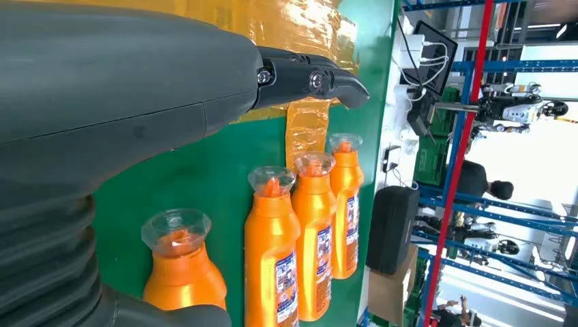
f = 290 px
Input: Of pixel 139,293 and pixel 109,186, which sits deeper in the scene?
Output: pixel 139,293
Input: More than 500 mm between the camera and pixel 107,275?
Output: No.
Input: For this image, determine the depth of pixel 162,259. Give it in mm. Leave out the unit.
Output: 232
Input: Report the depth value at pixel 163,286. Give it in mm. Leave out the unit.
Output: 236
